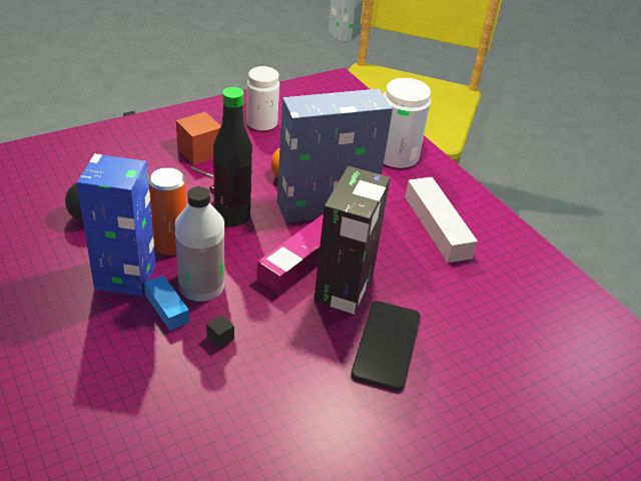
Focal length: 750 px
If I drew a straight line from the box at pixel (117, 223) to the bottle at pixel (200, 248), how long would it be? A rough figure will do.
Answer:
12 cm
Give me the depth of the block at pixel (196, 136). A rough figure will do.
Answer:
130 cm
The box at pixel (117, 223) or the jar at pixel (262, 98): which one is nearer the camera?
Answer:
The box
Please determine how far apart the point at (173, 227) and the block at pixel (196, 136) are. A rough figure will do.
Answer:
25 cm
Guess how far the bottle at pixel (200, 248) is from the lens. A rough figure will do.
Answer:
101 cm
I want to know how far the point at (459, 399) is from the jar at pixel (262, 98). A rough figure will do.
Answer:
68 cm
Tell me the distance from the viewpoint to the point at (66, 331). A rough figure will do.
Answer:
102 cm
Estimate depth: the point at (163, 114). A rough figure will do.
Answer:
145 cm
